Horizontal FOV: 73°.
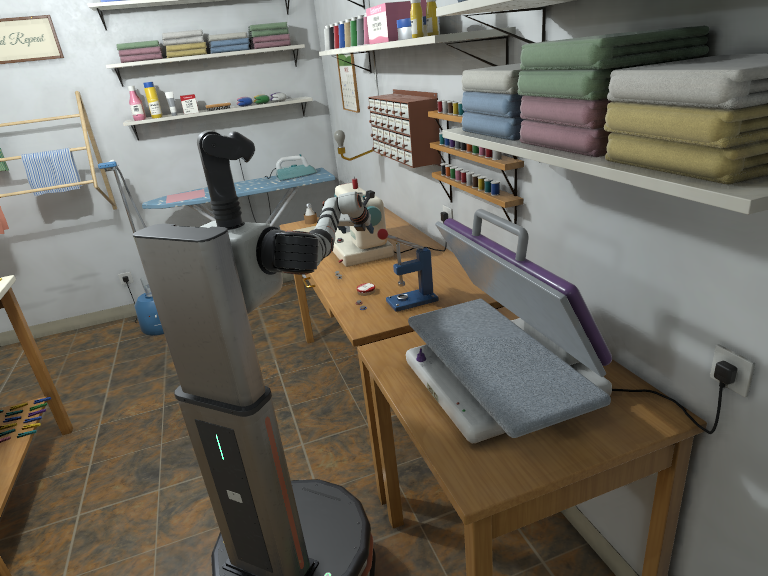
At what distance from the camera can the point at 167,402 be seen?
278.7 cm

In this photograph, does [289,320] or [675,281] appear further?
[289,320]

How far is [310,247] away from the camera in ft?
3.912

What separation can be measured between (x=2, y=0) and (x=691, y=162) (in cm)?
370.7

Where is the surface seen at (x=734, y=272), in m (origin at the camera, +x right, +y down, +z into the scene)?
(0.697, -0.031, 1.032)

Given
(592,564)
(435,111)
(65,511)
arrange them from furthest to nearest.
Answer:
1. (65,511)
2. (435,111)
3. (592,564)

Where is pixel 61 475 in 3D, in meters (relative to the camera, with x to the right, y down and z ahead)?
(-1.461, 0.849, 2.350)

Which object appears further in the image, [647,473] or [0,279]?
[0,279]

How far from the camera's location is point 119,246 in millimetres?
3630

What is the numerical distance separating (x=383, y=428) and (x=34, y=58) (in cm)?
307.7

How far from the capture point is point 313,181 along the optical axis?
3.462 meters

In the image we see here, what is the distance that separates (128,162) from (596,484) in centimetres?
341.4

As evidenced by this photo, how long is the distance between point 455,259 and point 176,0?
2.352m

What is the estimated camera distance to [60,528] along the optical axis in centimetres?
207.0

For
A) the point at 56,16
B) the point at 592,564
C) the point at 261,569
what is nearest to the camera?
the point at 261,569

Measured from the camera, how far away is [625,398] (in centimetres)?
128.1

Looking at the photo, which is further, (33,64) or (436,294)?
(33,64)

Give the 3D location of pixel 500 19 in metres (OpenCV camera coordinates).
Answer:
(0.352, -0.812, 1.570)

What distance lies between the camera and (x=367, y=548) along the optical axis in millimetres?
1578

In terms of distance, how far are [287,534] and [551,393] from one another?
2.599ft

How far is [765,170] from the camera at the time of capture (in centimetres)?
73.3

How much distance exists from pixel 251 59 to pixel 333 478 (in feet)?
9.062

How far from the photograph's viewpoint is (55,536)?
203.6cm
